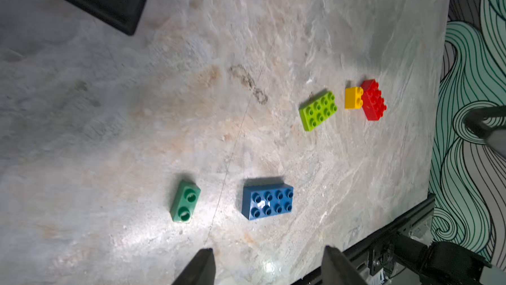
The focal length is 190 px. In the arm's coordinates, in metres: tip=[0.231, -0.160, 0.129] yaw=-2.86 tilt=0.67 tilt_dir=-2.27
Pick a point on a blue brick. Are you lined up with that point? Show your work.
Blue brick: pixel (268, 200)
Going straight down, the gripper lands at: (202, 188)
Offset right in the image ~ 0.068 m
Offset up in the image ~ -0.020 m
Image right, in the arm's axes = (cos(yaw), sin(yaw)) = (cos(-2.86), sin(-2.86)) = (-0.961, -0.278)
Image up, in the arm's axes = (-sin(yaw), cos(yaw)) = (0.278, -0.961)
Move = offset right * image right + offset up * image up = 0.068 * (-0.961, -0.278) + (-0.020) * (0.278, -0.961) = (-0.071, 0.000) m
Target = tip + move = (0.231, -0.160) + (-0.071, 0.000) = (0.160, -0.160) m
Length of the move = sqrt((-0.071)**2 + 0.000**2) = 0.071 m
Lined up (within 0.02 m)? 0.071 >= 0.02, so no
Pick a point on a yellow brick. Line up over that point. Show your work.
Yellow brick: pixel (354, 93)
Going straight down, the gripper lands at: (202, 188)
Offset right in the image ~ 0.236 m
Offset up in the image ~ 0.108 m
Image right, in the arm's axes = (cos(yaw), sin(yaw)) = (cos(-2.86), sin(-2.86)) = (-0.961, -0.278)
Image up, in the arm's axes = (-sin(yaw), cos(yaw)) = (0.278, -0.961)
Move = offset right * image right + offset up * image up = 0.236 * (-0.961, -0.278) + 0.108 * (0.278, -0.961) = (-0.197, -0.169) m
Target = tip + move = (0.231, -0.160) + (-0.197, -0.169) = (0.034, -0.329) m
Length of the move = sqrt((-0.197)**2 + (-0.169)**2) = 0.260 m
Already lined up (within 0.02 m)? 0.260 >= 0.02, so no
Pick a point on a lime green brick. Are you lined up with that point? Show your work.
Lime green brick: pixel (316, 112)
Going straight down, the gripper lands at: (202, 188)
Offset right in the image ~ 0.157 m
Offset up in the image ~ 0.078 m
Image right, in the arm's axes = (cos(yaw), sin(yaw)) = (cos(-2.86), sin(-2.86)) = (-0.961, -0.278)
Image up, in the arm's axes = (-sin(yaw), cos(yaw)) = (0.278, -0.961)
Move = offset right * image right + offset up * image up = 0.157 * (-0.961, -0.278) + 0.078 * (0.278, -0.961) = (-0.129, -0.119) m
Target = tip + move = (0.231, -0.160) + (-0.129, -0.119) = (0.102, -0.279) m
Length of the move = sqrt((-0.129)**2 + (-0.119)**2) = 0.176 m
Lined up (within 0.02 m)? 0.176 >= 0.02, so no
